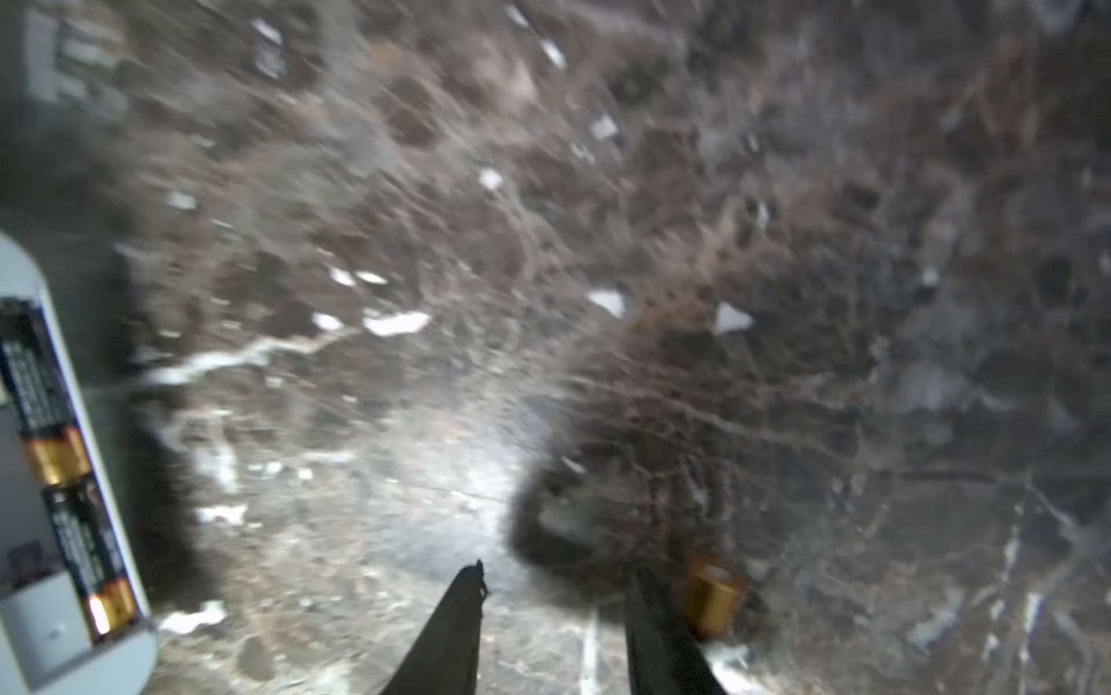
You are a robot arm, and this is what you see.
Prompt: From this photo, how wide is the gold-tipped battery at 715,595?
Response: About 14 mm

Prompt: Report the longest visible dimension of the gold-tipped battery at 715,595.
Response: About 20 mm

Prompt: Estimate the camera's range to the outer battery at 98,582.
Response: About 108 mm

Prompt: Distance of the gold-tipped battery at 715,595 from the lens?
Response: About 98 mm

